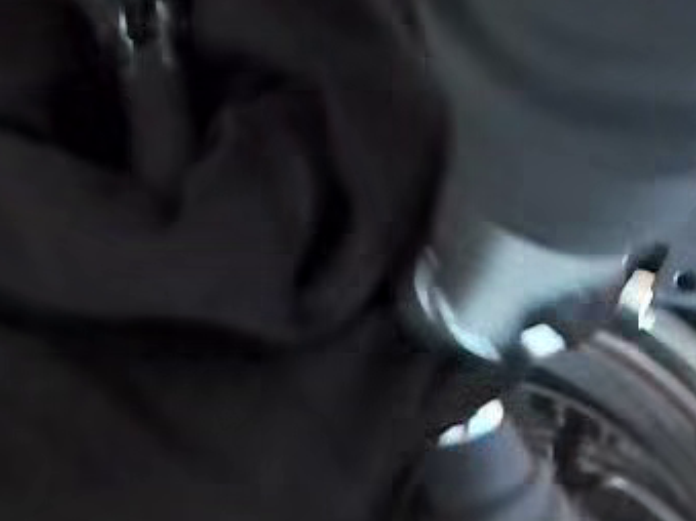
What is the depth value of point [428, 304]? 127 mm
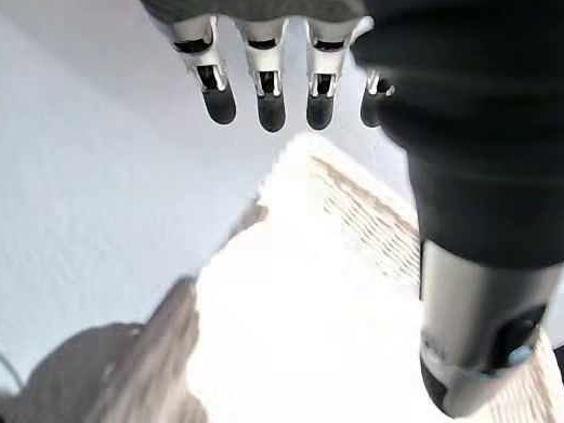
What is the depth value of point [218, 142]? 422 mm
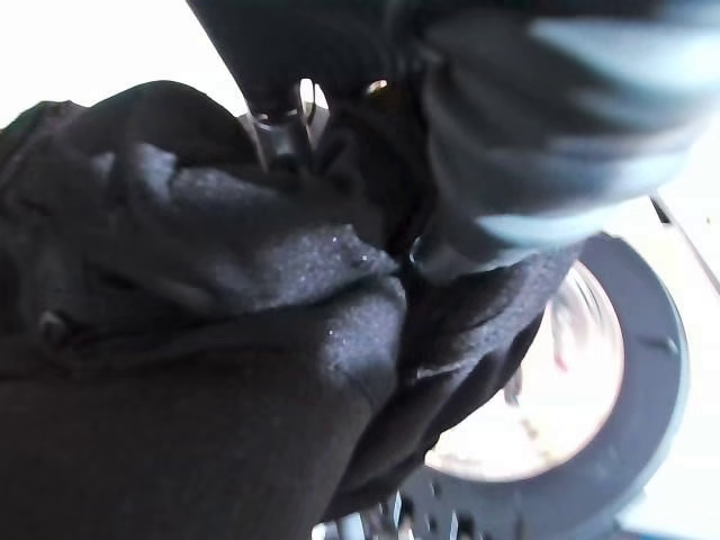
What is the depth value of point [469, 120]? 66 mm
